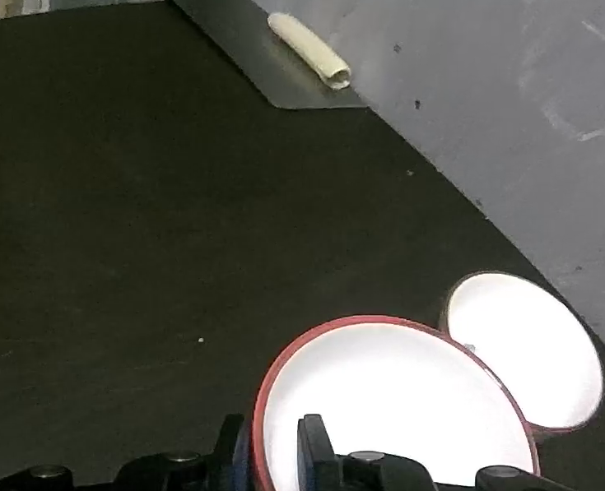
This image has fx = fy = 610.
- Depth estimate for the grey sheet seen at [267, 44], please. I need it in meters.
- about 0.46 m
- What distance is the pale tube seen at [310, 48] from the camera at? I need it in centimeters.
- about 45 cm
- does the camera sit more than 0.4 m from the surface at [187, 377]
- no
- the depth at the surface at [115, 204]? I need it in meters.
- about 0.30 m
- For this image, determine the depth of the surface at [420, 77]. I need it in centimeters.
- about 41 cm
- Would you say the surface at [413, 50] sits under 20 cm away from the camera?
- no
